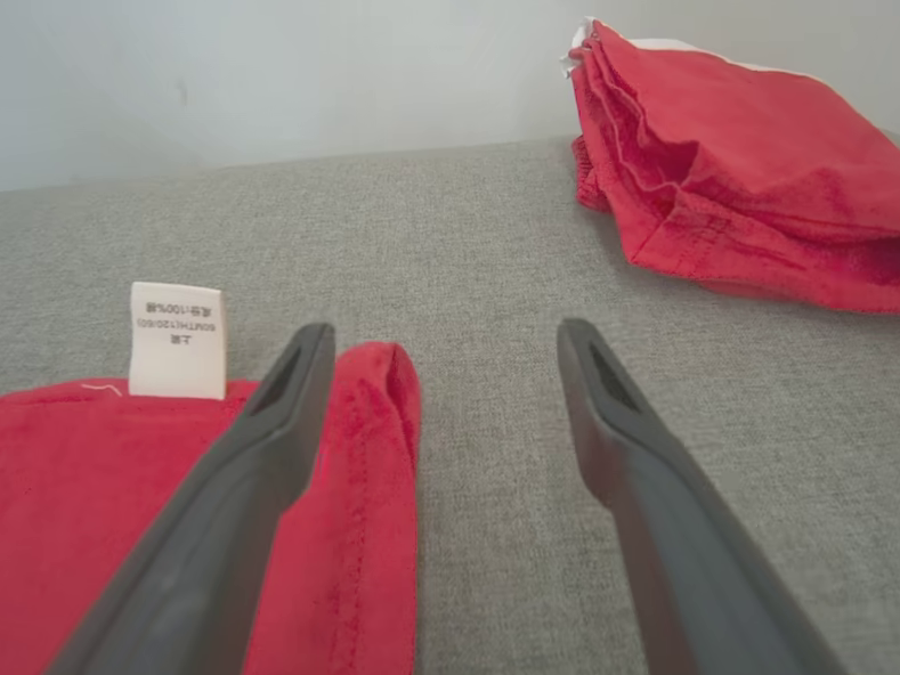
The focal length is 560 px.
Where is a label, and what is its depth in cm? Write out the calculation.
Position in the image: (179, 339)
Edge pixels: (176, 396), (179, 285)
Size in pixels = √((179 - 176)² + (396 - 285)²) = 111 px
True size ≈ 3.2 cm
Depth = focal length · true size / size in pixels = 560 · 3.2 / 111 = 16.1 cm
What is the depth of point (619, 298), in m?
0.200
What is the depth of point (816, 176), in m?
0.179
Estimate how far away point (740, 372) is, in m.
0.173
